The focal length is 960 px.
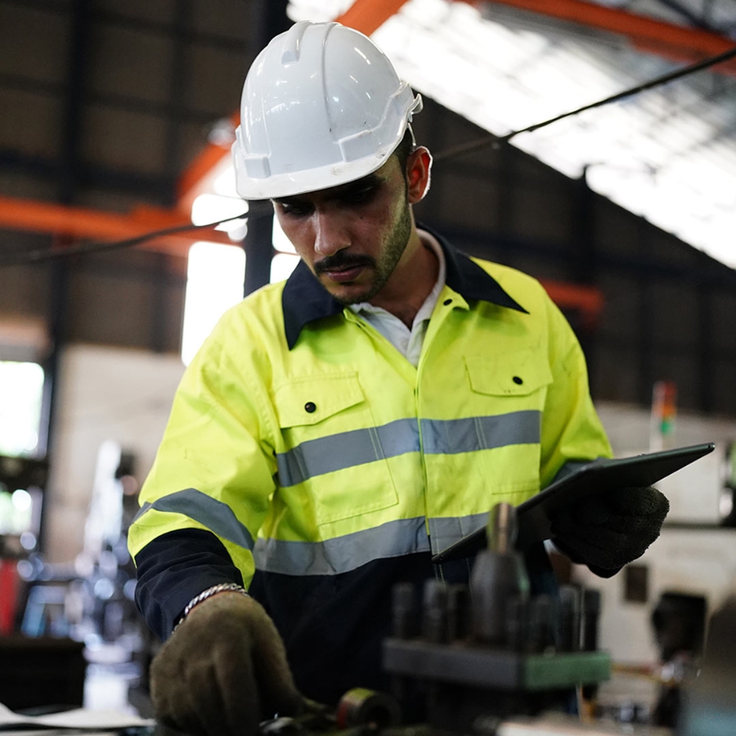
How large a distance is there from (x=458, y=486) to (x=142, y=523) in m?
0.53

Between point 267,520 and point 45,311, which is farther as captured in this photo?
point 45,311

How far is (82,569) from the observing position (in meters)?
8.91

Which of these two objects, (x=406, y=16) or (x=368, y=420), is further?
(x=406, y=16)

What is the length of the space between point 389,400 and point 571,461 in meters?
0.38

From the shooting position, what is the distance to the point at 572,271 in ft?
39.6

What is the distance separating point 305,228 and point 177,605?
696 millimetres

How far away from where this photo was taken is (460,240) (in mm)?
11484

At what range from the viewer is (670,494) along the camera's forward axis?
18.4 ft

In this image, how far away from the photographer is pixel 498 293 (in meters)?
1.79

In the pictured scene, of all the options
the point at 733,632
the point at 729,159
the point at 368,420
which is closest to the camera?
the point at 733,632

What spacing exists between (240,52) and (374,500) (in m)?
10.0

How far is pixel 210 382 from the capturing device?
161 centimetres

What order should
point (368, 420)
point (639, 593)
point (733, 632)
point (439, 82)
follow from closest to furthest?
1. point (733, 632)
2. point (368, 420)
3. point (639, 593)
4. point (439, 82)

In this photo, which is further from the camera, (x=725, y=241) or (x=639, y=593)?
(x=725, y=241)

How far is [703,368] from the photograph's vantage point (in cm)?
1251

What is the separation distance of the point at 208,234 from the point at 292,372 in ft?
24.1

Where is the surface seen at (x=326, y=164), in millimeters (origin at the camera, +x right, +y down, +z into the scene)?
(-70, -342, 1609)

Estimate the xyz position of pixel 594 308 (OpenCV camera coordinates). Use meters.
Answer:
(2.56, -0.67, 10.80)

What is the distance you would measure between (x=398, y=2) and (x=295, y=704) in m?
2.18

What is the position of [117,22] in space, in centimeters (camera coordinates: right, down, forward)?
(-270, -373, 1030)

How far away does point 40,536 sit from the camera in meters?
9.30

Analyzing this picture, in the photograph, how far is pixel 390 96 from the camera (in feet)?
5.61
